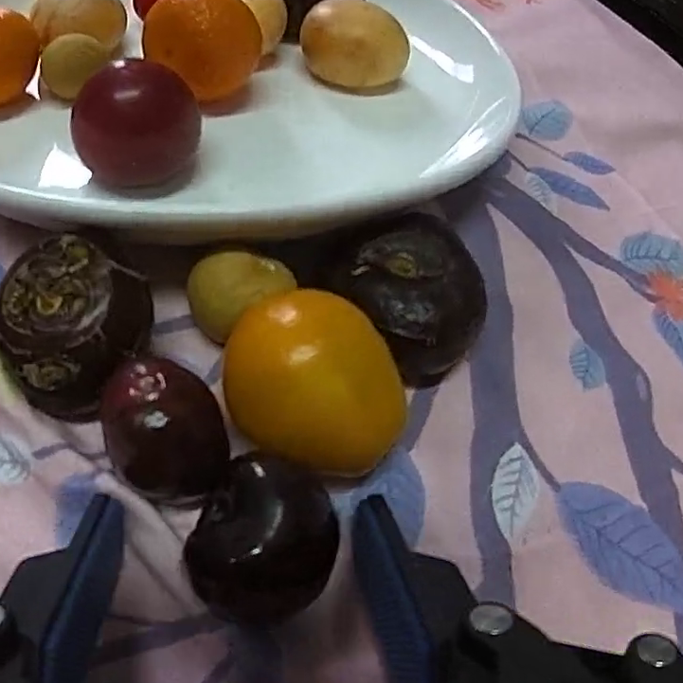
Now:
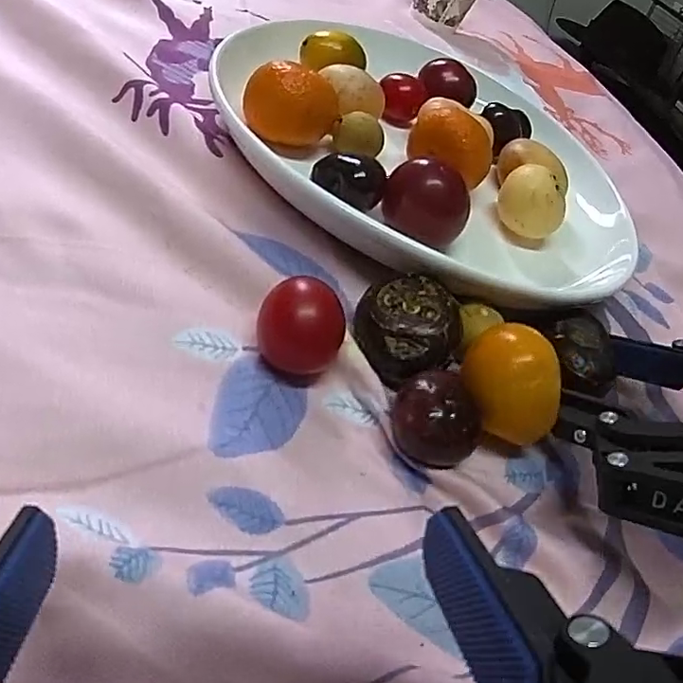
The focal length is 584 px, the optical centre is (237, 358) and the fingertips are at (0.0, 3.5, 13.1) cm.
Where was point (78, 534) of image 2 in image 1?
out of view
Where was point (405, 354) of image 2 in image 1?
[42, 373]
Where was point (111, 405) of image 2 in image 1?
out of view
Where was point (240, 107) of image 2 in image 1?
out of view
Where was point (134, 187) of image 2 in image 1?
out of view
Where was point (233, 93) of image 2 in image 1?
out of view
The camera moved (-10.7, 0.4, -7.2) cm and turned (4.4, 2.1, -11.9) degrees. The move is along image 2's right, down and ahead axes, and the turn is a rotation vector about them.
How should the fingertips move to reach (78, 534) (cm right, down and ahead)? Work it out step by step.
Same point in image 1: out of view, so can't triangulate
Depth ≈ 15.1 cm
Right of the camera ≈ -4.4 cm
Down from the camera ≈ 4.9 cm
Offset = (right, down, depth) - fingertips = (-4.4, 4.9, 15.1) - (0.0, 3.5, 13.1) = (-4.4, 1.4, 2.0) cm
Between the fingers? no
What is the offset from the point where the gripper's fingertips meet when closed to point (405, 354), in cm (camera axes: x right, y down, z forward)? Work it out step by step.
Same point in image 1: (42, 373)
Lens distortion: small
Without the rotation = (42, 373) rotated by (-4.4, -2.1, 11.9) degrees = (14, 375)
Parallax in x = 14 - 405 = -391 px
Pixels from centre = 14 - 237 = -223 px
Depth = (focal length × move right - pixels from centre × move ahead) / parallax = (584 × (-10.7) - (-223) × (-7.2)) / (-391) = (-6248.8 - 1605.6) / (-391) = -7854.4 / (-391) = 20.1 cm
Right of the camera ≈ 6.0 cm
Down from the camera ≈ -0.1 cm
Offset = (right, down, depth) - fingertips = (6.0, -0.1, 20.1) - (0.0, 3.5, 13.1) = (6.0, -3.6, 7.0) cm
Between the fingers? no
